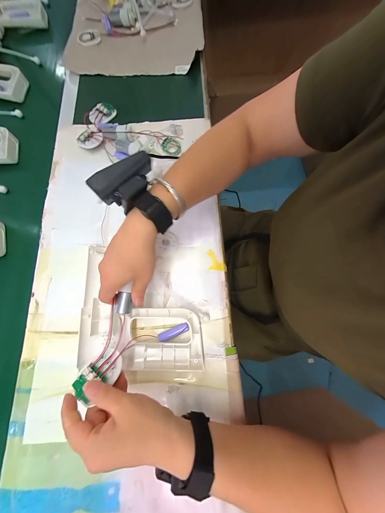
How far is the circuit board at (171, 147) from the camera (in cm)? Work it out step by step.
Edge pixels: (161, 146), (181, 146)
Physical size ≈ 4.2 cm
Size in pixels = 181 - 161 = 20 px
Focal length ≈ 170 px
Depth = focal length * physical size / size in pixels = 170 * 4.2 / 20 = 35.7 cm
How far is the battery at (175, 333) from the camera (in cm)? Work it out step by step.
Edge pixels: (158, 339), (188, 325)
Physical size ≈ 5.5 cm
Size in pixels = sqrt((188 - 158)^2 + (339 - 325)^2) = 33 px
Depth = focal length * physical size / size in pixels = 170 * 5.5 / 33 = 28.3 cm
